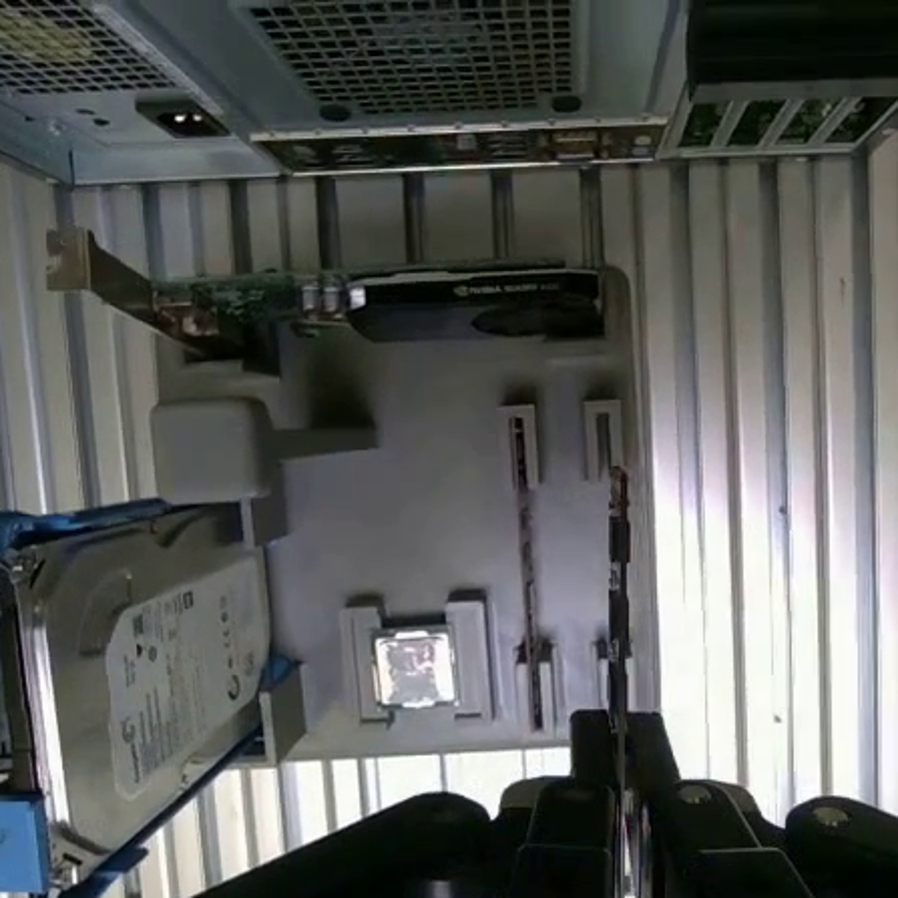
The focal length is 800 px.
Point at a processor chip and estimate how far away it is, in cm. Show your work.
Pixel: (414, 669)
Edges: (411, 628), (415, 708)
Span in pixels = sqrt((415 - 411)**2 + (708 - 628)**2) = 80 px
Real span ~ 3.6 cm
Distance = focal length * real span / span in pixels = 800 * 3.6 / 80 = 36.0 cm
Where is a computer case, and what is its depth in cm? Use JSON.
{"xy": [422, 61], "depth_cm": 24.3}
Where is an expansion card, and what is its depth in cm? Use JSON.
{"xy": [463, 306], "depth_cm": 27.8}
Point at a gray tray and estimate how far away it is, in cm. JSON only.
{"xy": [422, 523], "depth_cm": 35.6}
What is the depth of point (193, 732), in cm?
28.8
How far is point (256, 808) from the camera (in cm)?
37.8
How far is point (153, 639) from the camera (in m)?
0.27
